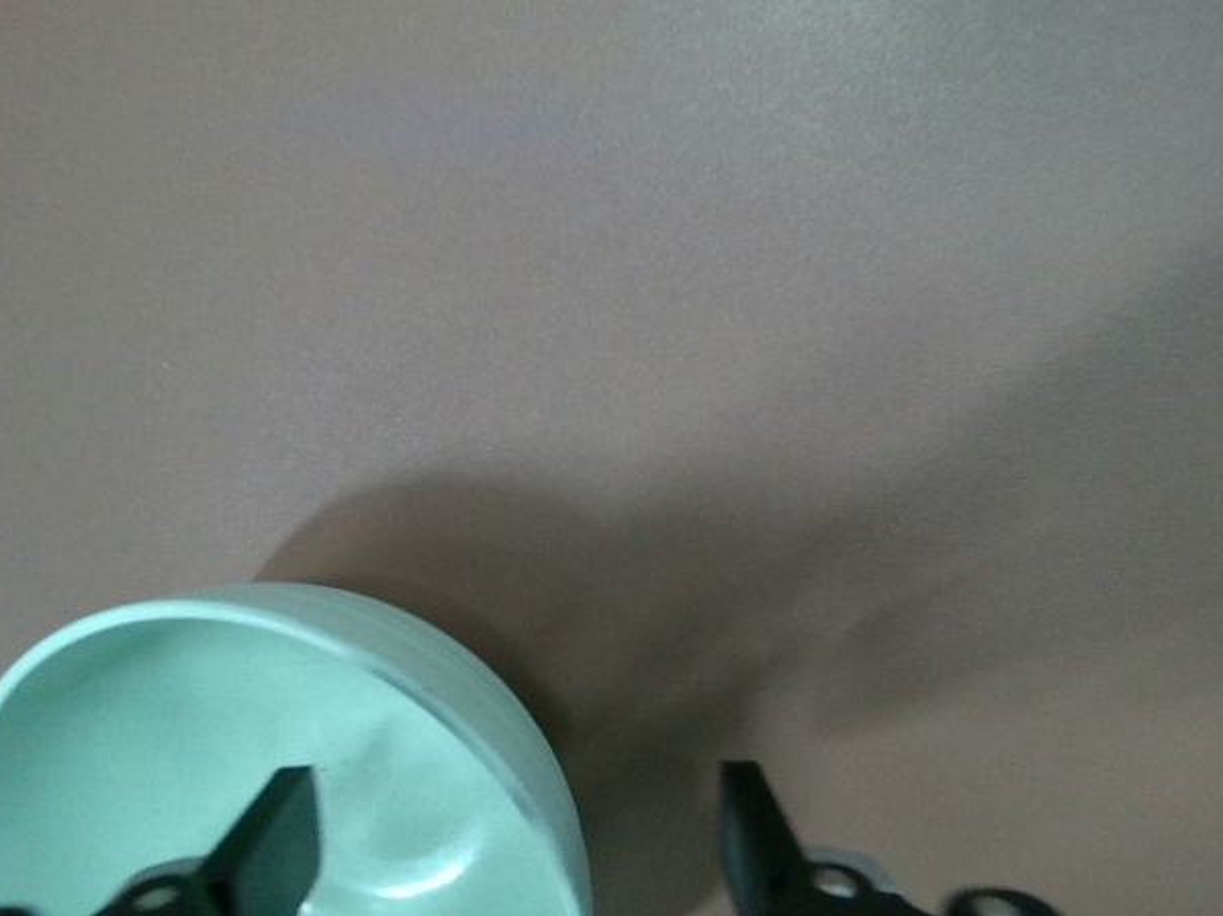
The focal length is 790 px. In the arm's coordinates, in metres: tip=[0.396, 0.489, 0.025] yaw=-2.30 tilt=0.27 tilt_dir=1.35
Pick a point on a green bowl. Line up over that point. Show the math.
Green bowl: at (140, 726)
Where the gripper would land: (556, 711)
Gap right in the picture ≈ -0.089 m
Gap up in the picture ≈ 0.004 m
Picture right, in the arm's axes = (cos(yaw), sin(yaw)) = (cos(-2.30), sin(-2.30)) = (-0.666, -0.746)
Picture up, in the arm's axes = (-sin(yaw), cos(yaw)) = (0.746, -0.666)
Move = gap right · picture right + gap up · picture up = -0.089 · (-0.666, -0.746) + 0.004 · (0.746, -0.666) = (0.062, 0.064) m
Goal = tip + move = (0.396, 0.489) + (0.062, 0.064) = (0.458, 0.553) m
Length of the move = √(0.062² + 0.064²) = 0.089 m
Lined up before the move (within 0.02 m)? 0.089 ≥ 0.02, so no
